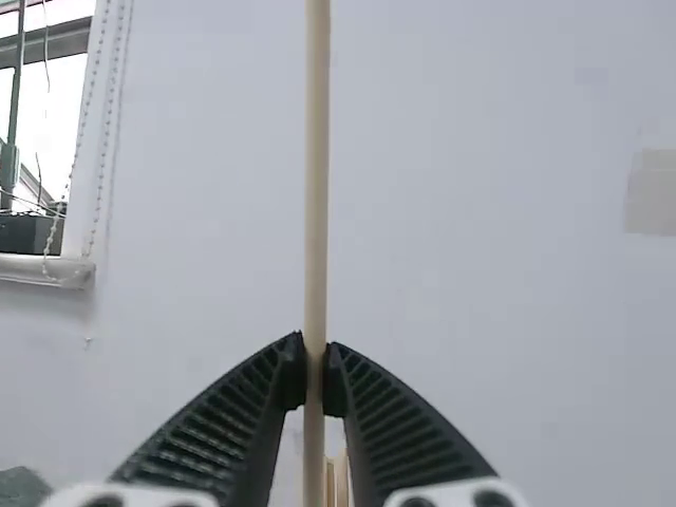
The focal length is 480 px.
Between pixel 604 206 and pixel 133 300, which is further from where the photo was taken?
pixel 133 300

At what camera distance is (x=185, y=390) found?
0.469m

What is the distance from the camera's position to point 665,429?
0.998ft

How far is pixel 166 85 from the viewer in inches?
19.51

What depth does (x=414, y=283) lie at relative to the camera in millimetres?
381

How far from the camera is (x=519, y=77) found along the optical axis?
14.21 inches

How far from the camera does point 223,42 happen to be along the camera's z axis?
1.545 feet

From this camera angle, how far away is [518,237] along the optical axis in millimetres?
350

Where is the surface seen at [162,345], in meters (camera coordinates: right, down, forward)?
(-0.172, 0.097, 0.483)

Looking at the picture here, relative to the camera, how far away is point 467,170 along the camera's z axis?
14.56 inches

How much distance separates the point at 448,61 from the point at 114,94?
1.175ft

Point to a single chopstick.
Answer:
[316, 158]

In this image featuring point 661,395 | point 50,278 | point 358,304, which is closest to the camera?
point 661,395

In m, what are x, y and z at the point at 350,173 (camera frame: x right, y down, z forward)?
(0.015, -0.065, 0.409)

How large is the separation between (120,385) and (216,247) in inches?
7.35

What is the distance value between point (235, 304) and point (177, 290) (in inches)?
2.73

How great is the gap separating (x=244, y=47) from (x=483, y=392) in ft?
1.222

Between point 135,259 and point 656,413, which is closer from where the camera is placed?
point 656,413
